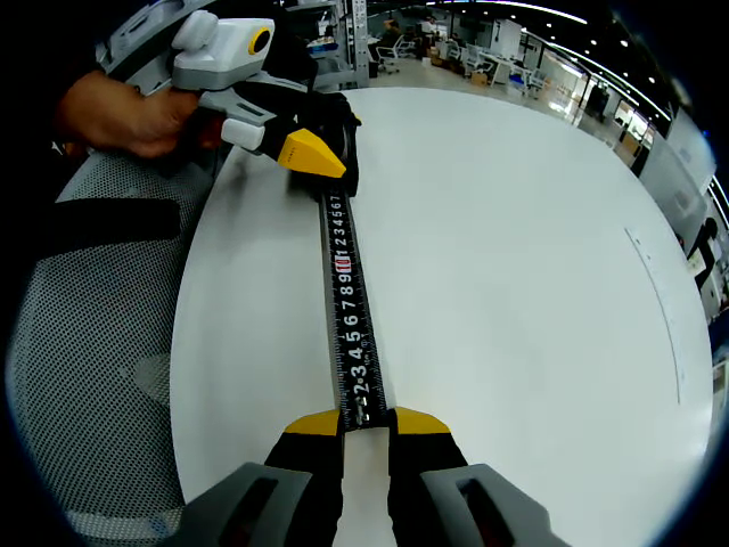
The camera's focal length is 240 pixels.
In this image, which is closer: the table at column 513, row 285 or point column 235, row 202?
The table at column 513, row 285
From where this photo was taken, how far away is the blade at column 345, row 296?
About 5.4 inches
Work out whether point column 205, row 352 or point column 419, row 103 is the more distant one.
Point column 419, row 103
